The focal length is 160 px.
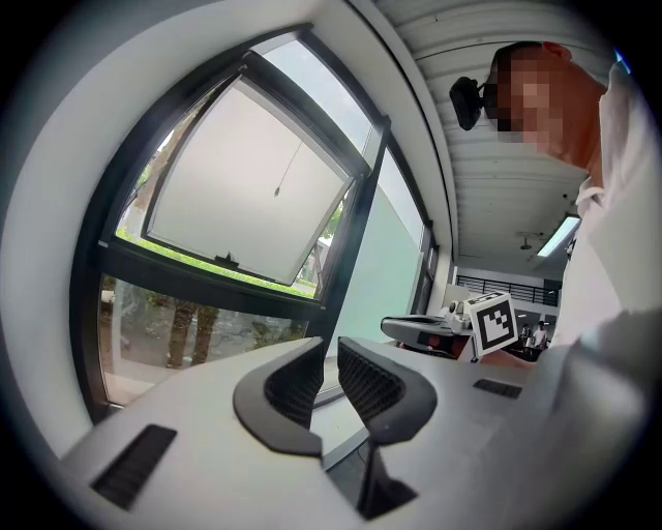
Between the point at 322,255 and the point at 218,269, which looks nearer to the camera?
the point at 218,269

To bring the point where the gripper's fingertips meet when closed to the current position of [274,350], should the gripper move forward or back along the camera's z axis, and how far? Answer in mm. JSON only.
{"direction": "back", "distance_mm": 30}

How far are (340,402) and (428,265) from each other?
2.359 m

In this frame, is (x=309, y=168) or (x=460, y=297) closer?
(x=309, y=168)

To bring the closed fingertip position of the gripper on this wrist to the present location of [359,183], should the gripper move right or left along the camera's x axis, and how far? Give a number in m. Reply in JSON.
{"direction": "right", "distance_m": 0.168}

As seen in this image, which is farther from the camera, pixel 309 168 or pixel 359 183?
pixel 359 183

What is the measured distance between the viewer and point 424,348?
7.20 inches

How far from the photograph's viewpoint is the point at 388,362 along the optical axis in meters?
0.067

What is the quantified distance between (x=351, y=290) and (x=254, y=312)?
65.2 cm

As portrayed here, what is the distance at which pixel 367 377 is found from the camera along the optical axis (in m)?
0.074

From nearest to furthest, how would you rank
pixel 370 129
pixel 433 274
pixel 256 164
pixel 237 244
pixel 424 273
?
1. pixel 256 164
2. pixel 237 244
3. pixel 370 129
4. pixel 424 273
5. pixel 433 274

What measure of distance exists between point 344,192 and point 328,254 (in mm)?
390

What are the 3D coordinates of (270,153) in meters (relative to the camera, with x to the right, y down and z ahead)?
(-0.270, -0.508, 0.607)

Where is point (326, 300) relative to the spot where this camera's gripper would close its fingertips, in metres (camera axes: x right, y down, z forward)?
(-0.021, 0.123, 0.616)

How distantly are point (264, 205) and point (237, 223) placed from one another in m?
0.154

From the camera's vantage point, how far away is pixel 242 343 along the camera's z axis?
2.167 feet

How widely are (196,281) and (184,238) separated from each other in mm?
357

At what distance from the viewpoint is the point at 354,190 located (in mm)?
855

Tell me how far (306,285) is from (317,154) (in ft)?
2.428

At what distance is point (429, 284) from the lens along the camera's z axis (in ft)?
8.261

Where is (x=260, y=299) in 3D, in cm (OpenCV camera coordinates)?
(-23.9, 12.5, 50.9)

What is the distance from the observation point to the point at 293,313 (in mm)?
616

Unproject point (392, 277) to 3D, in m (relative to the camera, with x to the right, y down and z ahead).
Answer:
(0.625, 0.141, 1.465)

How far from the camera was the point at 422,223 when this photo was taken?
2.128 m

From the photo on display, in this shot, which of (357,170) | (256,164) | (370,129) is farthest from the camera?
(370,129)

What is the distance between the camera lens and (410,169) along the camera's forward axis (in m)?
1.425

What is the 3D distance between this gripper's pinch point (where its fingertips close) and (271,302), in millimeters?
492
